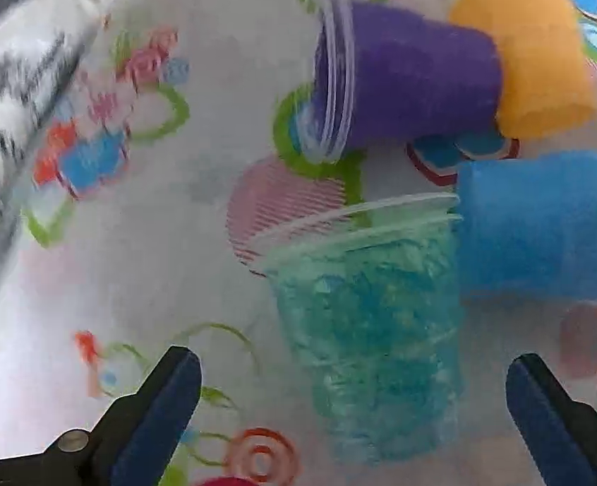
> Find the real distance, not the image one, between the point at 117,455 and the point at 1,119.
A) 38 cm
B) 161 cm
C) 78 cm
A
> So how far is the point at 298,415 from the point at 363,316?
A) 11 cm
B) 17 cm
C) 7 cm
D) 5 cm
C
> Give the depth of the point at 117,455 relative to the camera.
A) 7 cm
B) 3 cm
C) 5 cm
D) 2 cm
A
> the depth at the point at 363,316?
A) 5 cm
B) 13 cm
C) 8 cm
B
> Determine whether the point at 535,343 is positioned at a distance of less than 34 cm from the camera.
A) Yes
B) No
A
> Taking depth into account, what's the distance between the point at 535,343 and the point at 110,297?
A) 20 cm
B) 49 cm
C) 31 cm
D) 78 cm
A
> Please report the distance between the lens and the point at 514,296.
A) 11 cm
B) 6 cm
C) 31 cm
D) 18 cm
D
